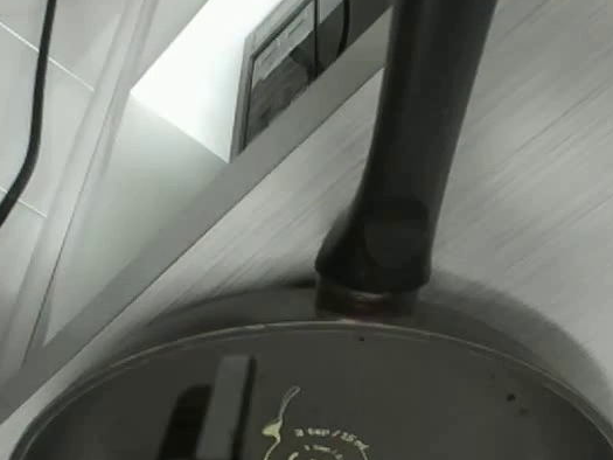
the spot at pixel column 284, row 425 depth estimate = 442 mm
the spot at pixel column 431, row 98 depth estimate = 236 mm
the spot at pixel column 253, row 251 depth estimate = 376 mm
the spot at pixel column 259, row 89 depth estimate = 642 mm
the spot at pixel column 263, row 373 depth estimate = 417 mm
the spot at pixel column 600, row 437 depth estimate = 372 mm
